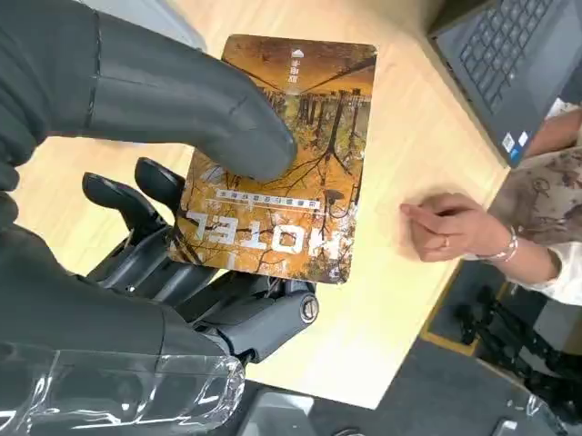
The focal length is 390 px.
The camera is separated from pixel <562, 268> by 600 mm.
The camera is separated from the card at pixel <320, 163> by 120 mm.
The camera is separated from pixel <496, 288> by 2216 mm.
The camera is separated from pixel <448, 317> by 2034 mm.
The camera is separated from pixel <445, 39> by 382 mm.
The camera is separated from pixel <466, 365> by 2353 mm.
